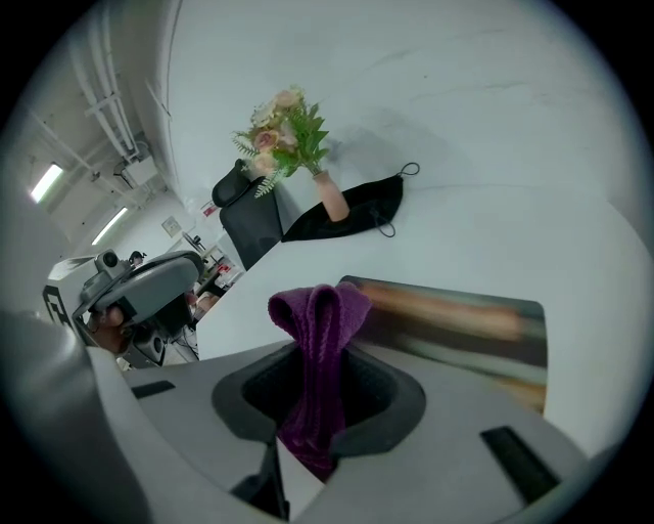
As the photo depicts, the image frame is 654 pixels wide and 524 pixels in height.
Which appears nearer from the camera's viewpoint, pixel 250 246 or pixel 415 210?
pixel 415 210

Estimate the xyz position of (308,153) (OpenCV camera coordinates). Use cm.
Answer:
(-3.1, -20.7, 25.6)

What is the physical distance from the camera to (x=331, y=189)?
1.175ft

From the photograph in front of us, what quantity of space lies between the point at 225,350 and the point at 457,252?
0.39 m

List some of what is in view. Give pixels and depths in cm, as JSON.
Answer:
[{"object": "cloth", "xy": [319, 337], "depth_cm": 8.5}]

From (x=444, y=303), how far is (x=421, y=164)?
13.30 inches

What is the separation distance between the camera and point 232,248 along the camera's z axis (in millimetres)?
1255

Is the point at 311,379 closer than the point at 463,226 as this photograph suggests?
Yes

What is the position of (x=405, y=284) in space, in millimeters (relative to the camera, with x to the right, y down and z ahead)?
(95, 26, 169)

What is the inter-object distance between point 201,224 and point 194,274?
1.55m

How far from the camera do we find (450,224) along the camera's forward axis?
0.20 m

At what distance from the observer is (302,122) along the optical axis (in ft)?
0.74

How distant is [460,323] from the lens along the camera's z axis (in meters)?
0.11

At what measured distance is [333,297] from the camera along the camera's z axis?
0.09 m

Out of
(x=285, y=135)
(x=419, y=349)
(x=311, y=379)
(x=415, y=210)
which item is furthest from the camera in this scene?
(x=415, y=210)

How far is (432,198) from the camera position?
28.1 centimetres

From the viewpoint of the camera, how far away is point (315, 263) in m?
0.30

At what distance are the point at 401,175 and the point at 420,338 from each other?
385 mm
